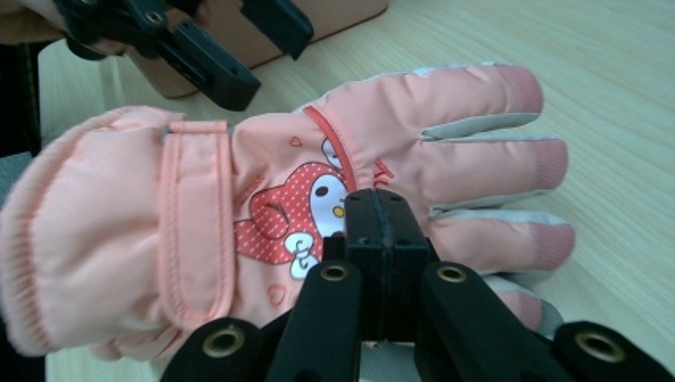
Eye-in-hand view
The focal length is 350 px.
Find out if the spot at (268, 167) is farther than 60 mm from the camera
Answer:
Yes
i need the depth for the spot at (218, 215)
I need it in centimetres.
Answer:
12.7 cm
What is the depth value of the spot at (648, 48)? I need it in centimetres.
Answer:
26.3 cm
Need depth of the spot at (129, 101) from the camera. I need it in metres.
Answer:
0.326 m
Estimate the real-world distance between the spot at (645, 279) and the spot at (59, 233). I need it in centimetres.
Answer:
25.0 cm
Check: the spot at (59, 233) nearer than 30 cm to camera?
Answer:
Yes
